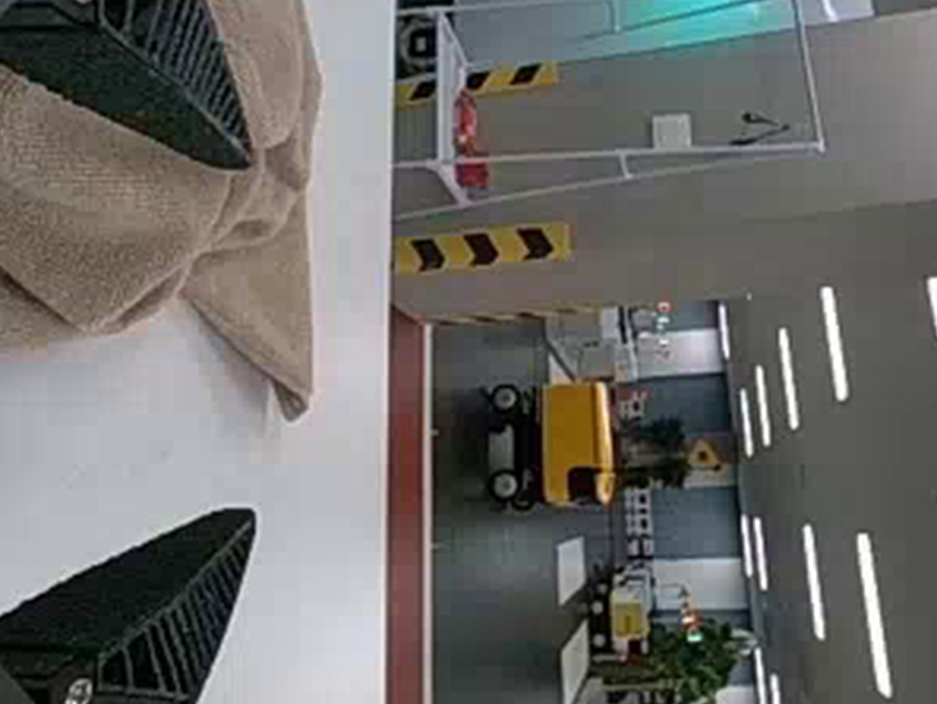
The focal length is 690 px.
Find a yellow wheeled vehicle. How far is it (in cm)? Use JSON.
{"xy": [553, 446], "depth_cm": 415.8}
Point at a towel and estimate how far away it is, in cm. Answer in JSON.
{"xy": [108, 228], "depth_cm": 29.0}
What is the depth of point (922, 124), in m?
2.11
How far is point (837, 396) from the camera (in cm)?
634.3
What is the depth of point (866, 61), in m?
2.19
